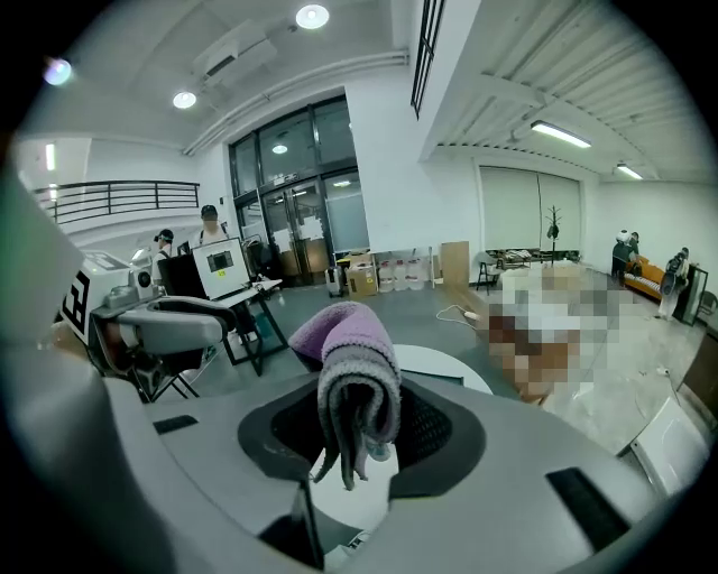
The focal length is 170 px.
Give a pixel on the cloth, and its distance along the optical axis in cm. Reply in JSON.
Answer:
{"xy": [350, 364], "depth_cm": 7.3}

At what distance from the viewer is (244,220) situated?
383.2 cm

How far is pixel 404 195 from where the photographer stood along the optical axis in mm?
2926

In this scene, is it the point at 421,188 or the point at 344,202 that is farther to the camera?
the point at 344,202

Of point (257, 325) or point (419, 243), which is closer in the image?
point (257, 325)

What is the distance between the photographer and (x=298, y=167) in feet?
10.684

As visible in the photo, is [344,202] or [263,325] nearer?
[263,325]

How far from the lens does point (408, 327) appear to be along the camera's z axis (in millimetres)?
1796

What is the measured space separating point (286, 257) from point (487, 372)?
4.319 metres

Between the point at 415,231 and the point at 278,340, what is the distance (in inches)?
115.83

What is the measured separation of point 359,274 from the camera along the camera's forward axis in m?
2.832

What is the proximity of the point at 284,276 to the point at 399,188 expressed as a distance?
3.365 m

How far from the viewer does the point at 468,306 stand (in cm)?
214.8

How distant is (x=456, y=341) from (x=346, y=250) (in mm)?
2906

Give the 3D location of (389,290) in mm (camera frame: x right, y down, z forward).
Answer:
(478, 17, 2995)

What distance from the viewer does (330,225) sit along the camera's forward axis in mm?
3574

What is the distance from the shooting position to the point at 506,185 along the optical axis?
253.5cm

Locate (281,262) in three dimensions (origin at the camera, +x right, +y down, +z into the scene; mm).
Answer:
(-2082, -688, 4011)
